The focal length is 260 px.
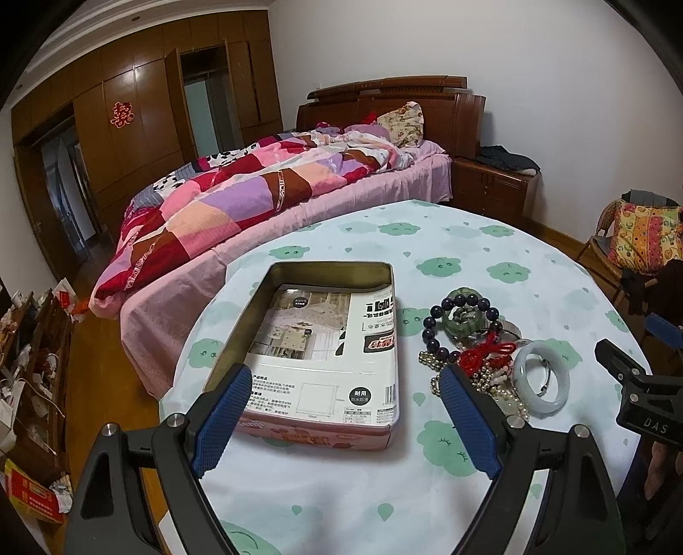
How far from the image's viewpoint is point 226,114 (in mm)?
2560

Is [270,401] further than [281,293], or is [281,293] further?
[281,293]

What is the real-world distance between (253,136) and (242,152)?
130.9cm

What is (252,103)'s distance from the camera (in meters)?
2.53

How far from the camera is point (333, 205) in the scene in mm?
1020

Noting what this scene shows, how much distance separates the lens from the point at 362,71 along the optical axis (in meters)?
1.79

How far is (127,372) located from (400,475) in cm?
144.5

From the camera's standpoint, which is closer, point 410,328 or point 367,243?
point 410,328

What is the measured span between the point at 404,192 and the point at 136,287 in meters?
1.25

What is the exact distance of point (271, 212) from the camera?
91.2 cm

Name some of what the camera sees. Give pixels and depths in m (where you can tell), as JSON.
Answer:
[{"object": "dark bead bracelet", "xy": [431, 325]}, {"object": "pale jade bangle", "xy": [542, 380]}, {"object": "red cord", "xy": [483, 354]}, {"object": "patchwork quilt", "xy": [256, 192], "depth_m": 0.883}, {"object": "printed paper sheet", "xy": [325, 354], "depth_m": 0.257}, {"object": "pink tin box", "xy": [316, 431], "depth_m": 0.163}]

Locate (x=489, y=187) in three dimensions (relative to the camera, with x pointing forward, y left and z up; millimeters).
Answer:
(1323, -881, 650)

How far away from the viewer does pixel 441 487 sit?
0.14 metres

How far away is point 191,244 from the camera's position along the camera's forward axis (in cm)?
74.1

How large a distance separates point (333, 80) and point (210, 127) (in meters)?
2.07

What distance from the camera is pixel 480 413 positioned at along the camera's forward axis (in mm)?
72

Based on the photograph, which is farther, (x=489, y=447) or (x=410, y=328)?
(x=410, y=328)

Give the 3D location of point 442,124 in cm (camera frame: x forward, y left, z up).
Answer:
(142.0, -66.8, 115.6)
